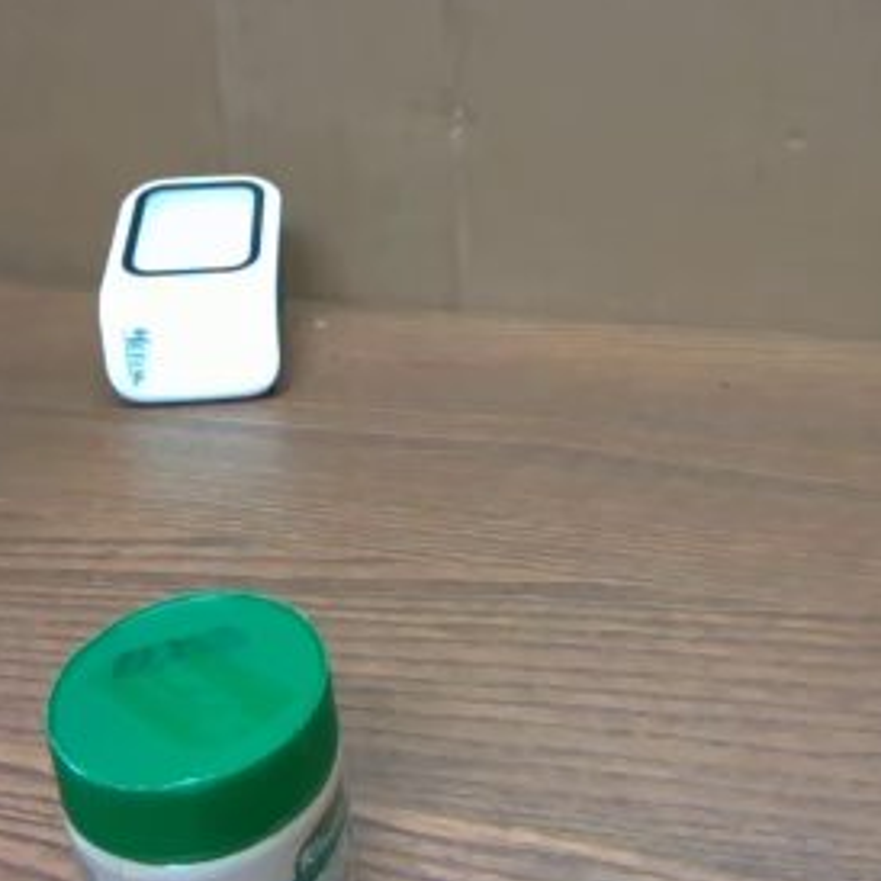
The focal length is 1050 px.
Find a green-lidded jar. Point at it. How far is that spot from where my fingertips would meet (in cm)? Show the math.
Where the fingertips would meet: at (487, 736), depth ≈ 9.5 cm
Green-lidded jar: at (194, 728), depth ≈ 23.3 cm
Ahead = object depth - fingertip depth = 23.3 - 9.5 = 13.8 cm
Right of the fingertips ≈ -6.6 cm
Down from the fingertips ≈ 4.9 cm
Distance = √(ahead² + right² + down²) = √(13.8² + (-6.6)² + 4.9²) = 16.1 cm
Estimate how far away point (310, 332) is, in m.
0.632
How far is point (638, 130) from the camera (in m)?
0.590
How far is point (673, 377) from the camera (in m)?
0.569
